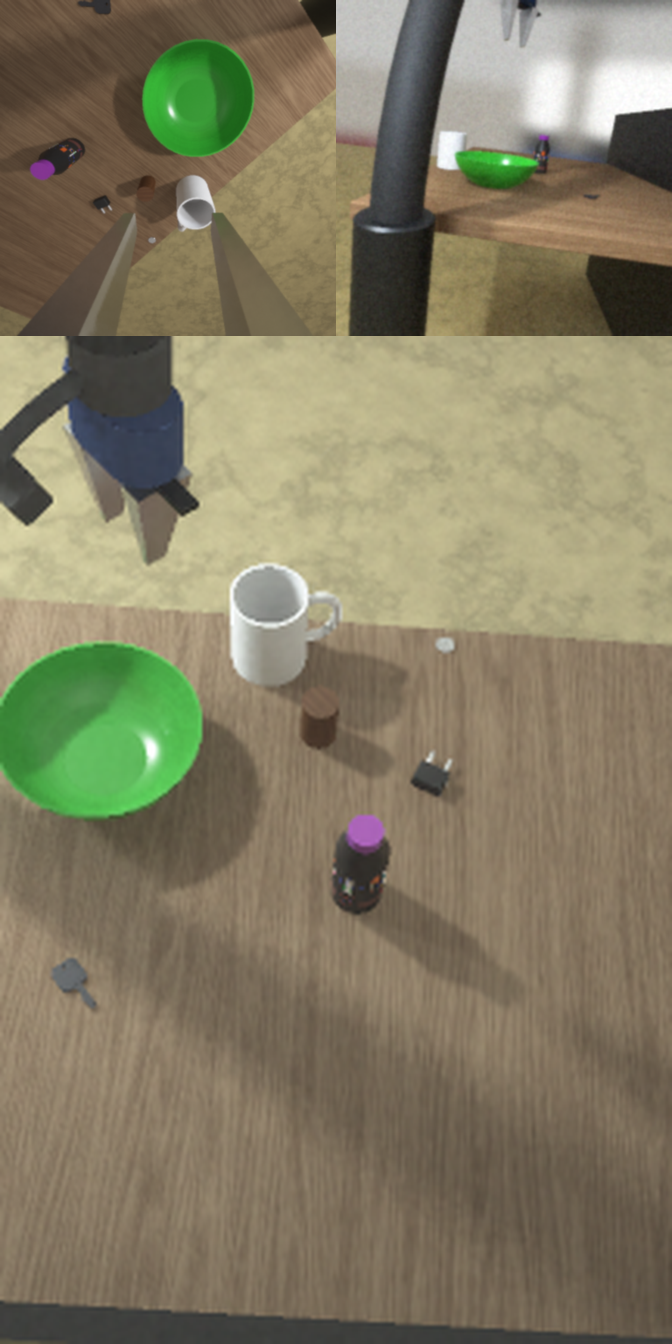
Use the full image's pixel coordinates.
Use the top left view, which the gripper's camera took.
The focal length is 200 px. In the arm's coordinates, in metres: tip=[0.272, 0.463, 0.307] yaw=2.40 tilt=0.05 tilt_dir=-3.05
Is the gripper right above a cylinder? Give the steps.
Cylinder: at (146, 188)
Going straight down, the gripper lands at: (172, 122)
Error right in the picture ≈ -0.057 m
Error up in the picture ≈ -0.126 m
Picture right, in the arm's axes = (cos(yaw), sin(yaw)) = (cos(2.40), sin(2.40)) = (-0.737, 0.675)
Picture up, in the arm's axes = (-sin(yaw), cos(yaw)) = (-0.675, -0.737)
Move = error right × picture right + error up × picture up = -0.057 × (-0.737, 0.675) + (-0.126) × (-0.675, -0.737) = (0.127, 0.054) m
New position = tip + move = (0.272, 0.463) + (0.127, 0.054) = (0.399, 0.517) m
Distance to move = √(0.127² + 0.054²) = 0.138 m
Lined up (within 0.02 m)? 0.138 ≥ 0.02, so no
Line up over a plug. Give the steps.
Plug: at (101, 203)
Going straight down, the gripper lands at: (172, 122)
Error right in the picture ≈ -0.169 m
Error up in the picture ≈ -0.184 m
Picture right, in the arm's axes = (cos(yaw), sin(yaw)) = (cos(2.40), sin(2.40)) = (-0.737, 0.675)
Picture up, in the arm's axes = (-sin(yaw), cos(yaw)) = (-0.675, -0.737)
Move = error right × picture right + error up × picture up = -0.169 × (-0.737, 0.675) + (-0.184) × (-0.675, -0.737) = (0.249, 0.022) m
New position = tip + move = (0.272, 0.463) + (0.249, 0.022) = (0.521, 0.485) m
Distance to move = √(0.249² + 0.022²) = 0.250 m
Lined up before the move (within 0.02 m)? 0.250 ≥ 0.02, so no
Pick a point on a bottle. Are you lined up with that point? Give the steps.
Bottle: at (58, 158)
Going straight down, the gripper lands at: (172, 122)
Error right in the picture ≈ -0.197 m
Error up in the picture ≈ -0.044 m
Picture right, in the arm's axes = (cos(yaw), sin(yaw)) = (cos(2.40), sin(2.40)) = (-0.737, 0.675)
Picture up, in the arm's axes = (-sin(yaw), cos(yaw)) = (-0.675, -0.737)
Move = error right × picture right + error up × picture up = -0.197 × (-0.737, 0.675) + (-0.044) × (-0.675, -0.737) = (0.175, -0.101) m
New position = tip + move = (0.272, 0.463) + (0.175, -0.101) = (0.447, 0.362) m
Distance to move = √(0.175² + (-0.101)²) = 0.202 m
Lined up (within 0.02 m)? 0.202 ≥ 0.02, so no
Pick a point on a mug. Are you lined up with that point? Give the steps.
Mug: at (195, 208)
Going straight down, the gripper lands at: (172, 122)
Error right in the picture ≈ 0.048 m
Error up in the picture ≈ -0.196 m
Picture right, in the arm's axes = (cos(yaw), sin(yaw)) = (cos(2.40), sin(2.40)) = (-0.737, 0.675)
Picture up, in the arm's axes = (-sin(yaw), cos(yaw)) = (-0.675, -0.737)
Move = error right × picture right + error up × picture up = 0.048 × (-0.737, 0.675) + (-0.196) × (-0.675, -0.737) = (0.097, 0.177) m
New position = tip + move = (0.272, 0.463) + (0.097, 0.177) = (0.369, 0.640) m
Distance to move = √(0.097² + 0.177²) = 0.202 m
Lined up (within 0.02 m)? 0.202 ≥ 0.02, so no
